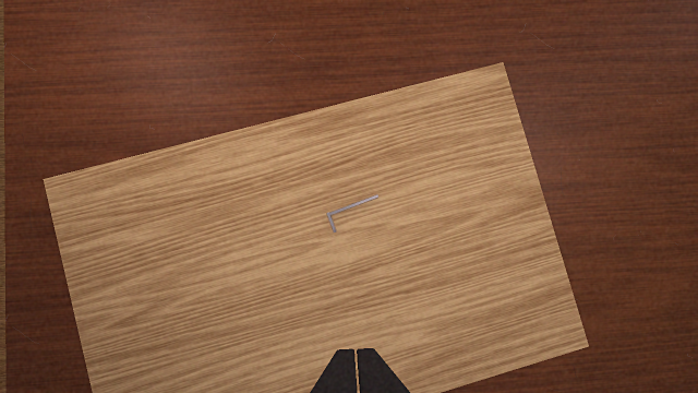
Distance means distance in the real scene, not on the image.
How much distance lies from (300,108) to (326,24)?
0.108m

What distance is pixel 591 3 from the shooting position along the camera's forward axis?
16.99 inches

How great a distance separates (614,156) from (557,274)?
0.530 feet

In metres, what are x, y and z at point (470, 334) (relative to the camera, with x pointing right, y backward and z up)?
(0.140, -0.397, -0.159)

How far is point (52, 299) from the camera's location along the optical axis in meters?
0.381

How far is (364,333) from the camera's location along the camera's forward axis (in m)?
0.392

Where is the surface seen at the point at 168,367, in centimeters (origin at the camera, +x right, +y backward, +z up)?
(-20.0, -38.0, -18.9)

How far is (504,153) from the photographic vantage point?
1.354ft

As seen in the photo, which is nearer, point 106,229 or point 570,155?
point 106,229

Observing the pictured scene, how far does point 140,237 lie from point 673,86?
66.7cm

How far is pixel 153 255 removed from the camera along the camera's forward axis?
0.387 metres

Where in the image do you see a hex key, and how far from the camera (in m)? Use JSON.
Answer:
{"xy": [347, 207], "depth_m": 0.396}

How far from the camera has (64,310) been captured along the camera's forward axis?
0.381 meters

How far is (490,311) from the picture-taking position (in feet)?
1.313

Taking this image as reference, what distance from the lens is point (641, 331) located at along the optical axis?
409 mm

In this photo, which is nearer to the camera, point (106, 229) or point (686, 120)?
point (106, 229)

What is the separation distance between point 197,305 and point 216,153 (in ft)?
0.566
